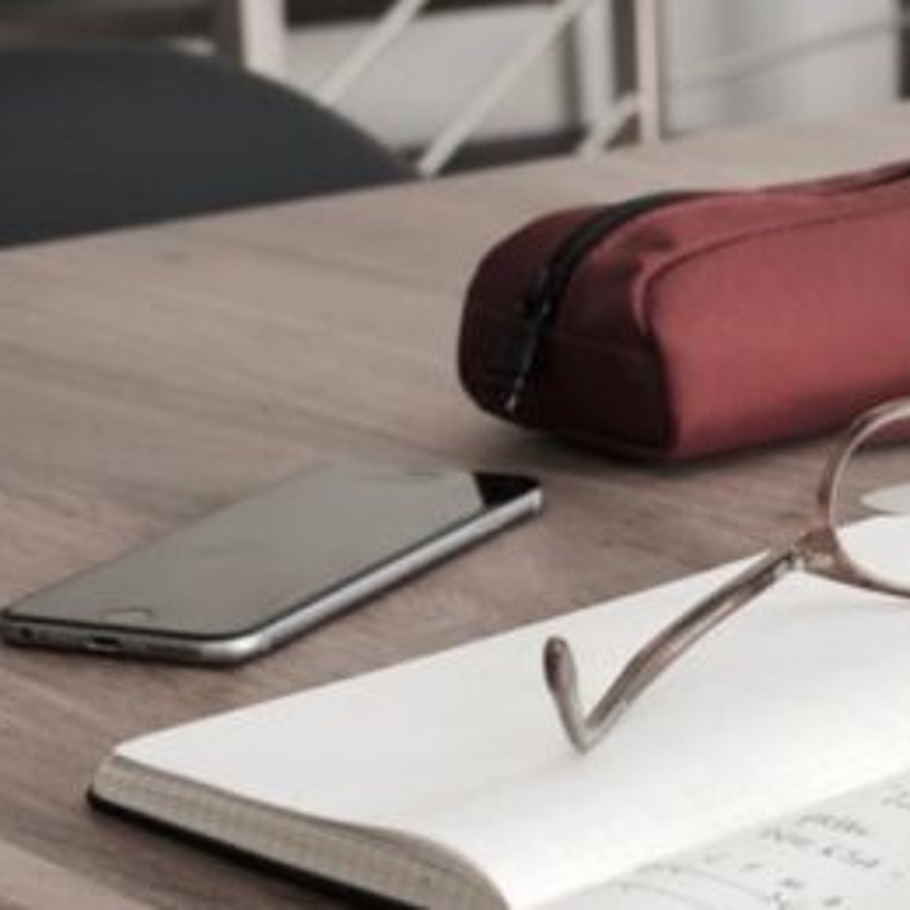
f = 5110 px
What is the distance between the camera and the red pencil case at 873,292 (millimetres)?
Approximately 1075 millimetres.

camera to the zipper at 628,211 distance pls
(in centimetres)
It's roughly 106.3 centimetres from the lens.

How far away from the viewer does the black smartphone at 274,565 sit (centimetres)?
Around 96.2 centimetres.

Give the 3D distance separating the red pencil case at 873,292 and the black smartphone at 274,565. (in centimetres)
I'd say 16.5 centimetres.

